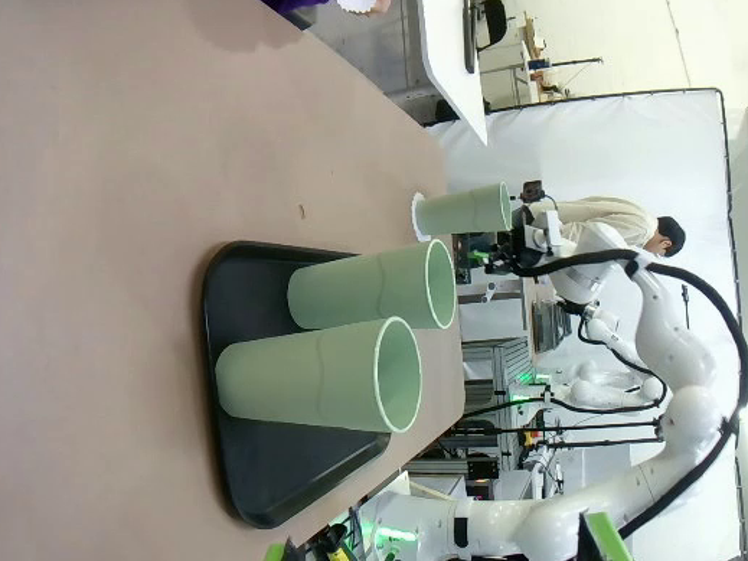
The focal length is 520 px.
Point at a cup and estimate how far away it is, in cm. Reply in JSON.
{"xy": [353, 377], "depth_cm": 35.3}
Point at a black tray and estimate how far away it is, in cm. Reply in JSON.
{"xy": [280, 466], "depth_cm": 50.6}
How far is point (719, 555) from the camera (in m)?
3.15
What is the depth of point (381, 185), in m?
0.81
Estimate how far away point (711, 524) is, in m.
3.15
